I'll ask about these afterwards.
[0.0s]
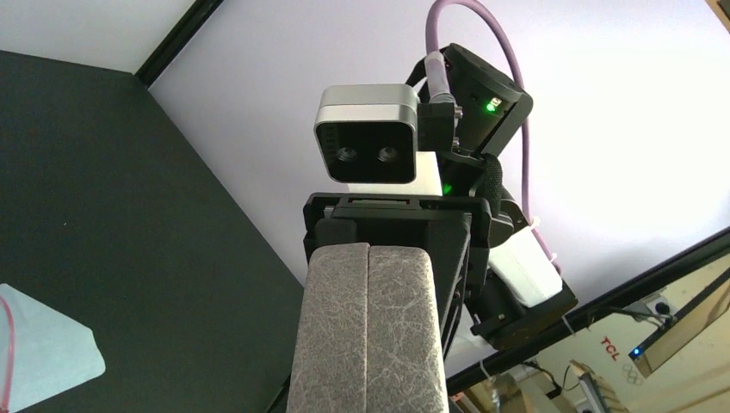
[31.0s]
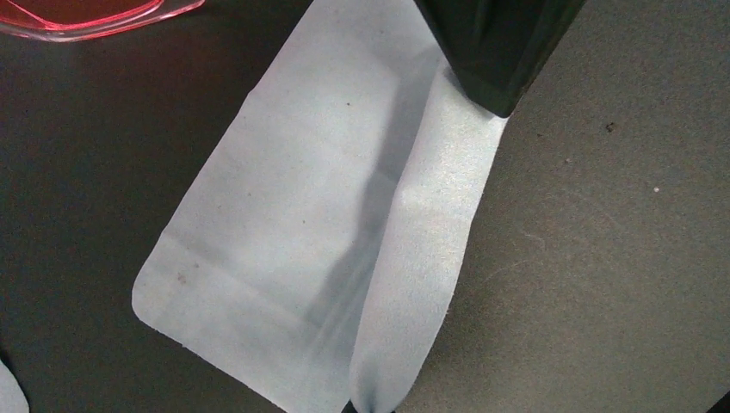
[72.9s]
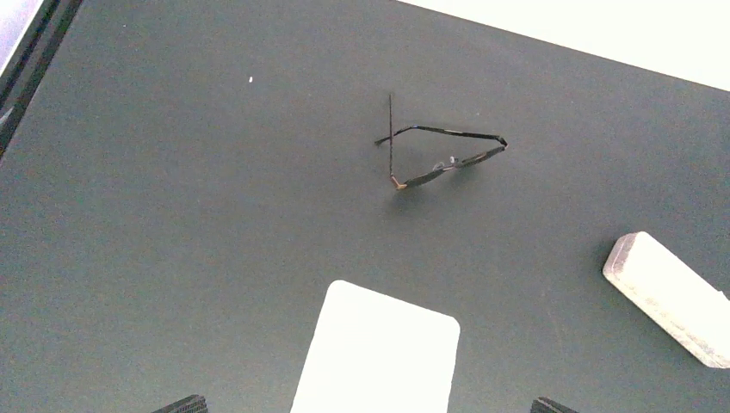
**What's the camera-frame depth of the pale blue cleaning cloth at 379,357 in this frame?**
13.4 inches.

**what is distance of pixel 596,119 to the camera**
20.8 inches.

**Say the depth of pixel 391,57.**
18.9 inches.

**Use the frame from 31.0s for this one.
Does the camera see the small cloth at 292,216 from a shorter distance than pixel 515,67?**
No.

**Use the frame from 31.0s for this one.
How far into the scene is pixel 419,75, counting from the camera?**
4.8 inches.

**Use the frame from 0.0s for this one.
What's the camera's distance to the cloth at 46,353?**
15.7 inches.

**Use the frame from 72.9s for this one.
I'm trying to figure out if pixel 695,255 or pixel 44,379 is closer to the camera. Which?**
Pixel 44,379.

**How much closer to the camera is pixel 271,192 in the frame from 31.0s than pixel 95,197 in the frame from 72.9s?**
8.3 inches.

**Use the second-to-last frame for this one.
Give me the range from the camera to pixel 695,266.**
4.6 inches.

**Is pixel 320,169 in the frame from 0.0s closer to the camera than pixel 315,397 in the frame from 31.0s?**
No.

